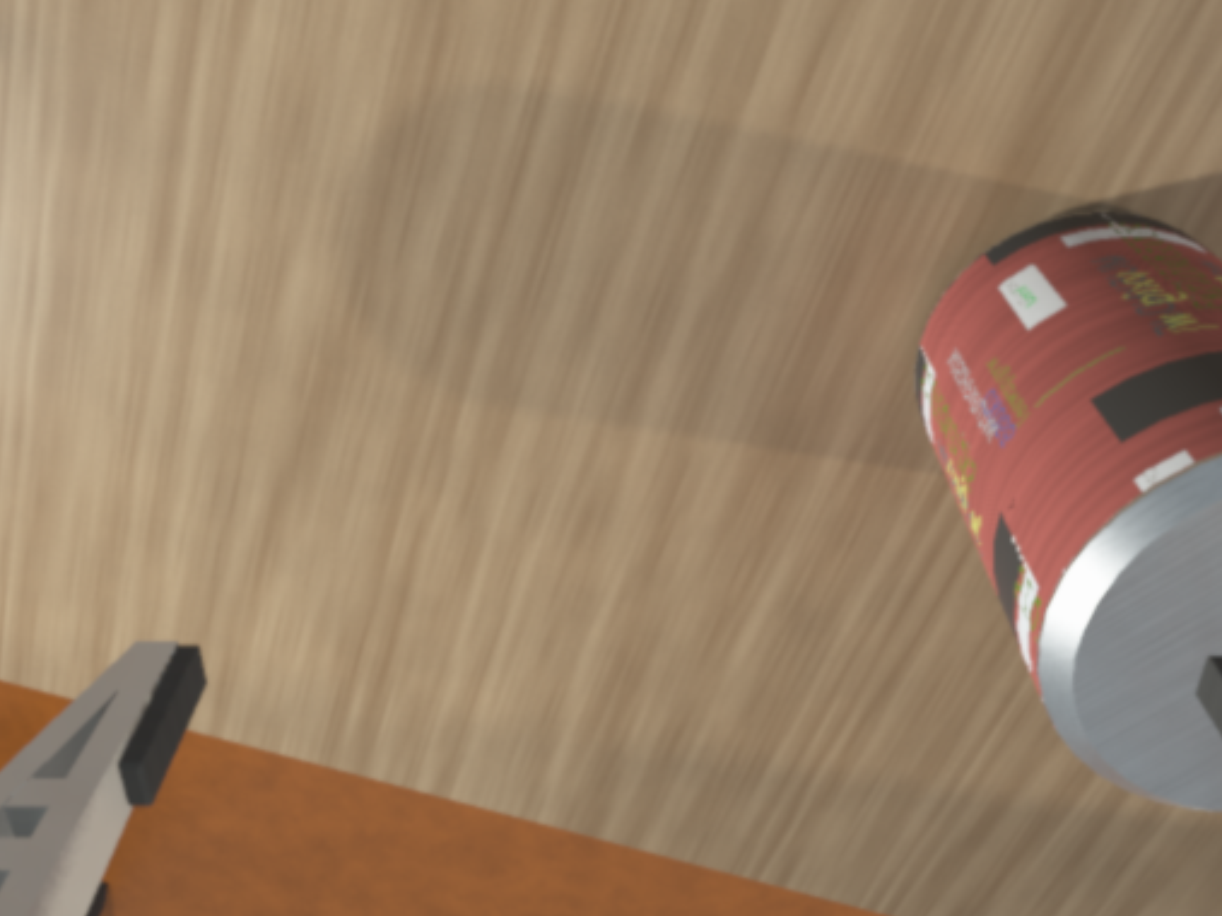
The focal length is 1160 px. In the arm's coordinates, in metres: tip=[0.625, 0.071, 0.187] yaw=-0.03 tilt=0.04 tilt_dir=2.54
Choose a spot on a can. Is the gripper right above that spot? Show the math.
Can: pixel (1153, 488)
Where the gripper would land: (680, 222)
Offset right in the image ≈ 0.068 m
Offset up in the image ≈ -0.005 m
Image right, in the arm's axes = (cos(yaw), sin(yaw)) = (cos(-0.03), sin(-0.03)) = (1.000, -0.030)
Image up, in the arm's axes = (-sin(yaw), cos(yaw)) = (0.030, 1.000)
Move = offset right × image right + offset up × image up = 0.068 × (1.000, -0.030) + (-0.005) × (0.030, 1.000) = (0.068, -0.007) m
Target = tip + move = (0.625, 0.071) + (0.068, -0.007) = (0.693, 0.064) m
Distance to move = √(0.068² + (-0.007)²) = 0.068 m
Lined up (within 0.02 m)? 0.068 ≥ 0.02, so no
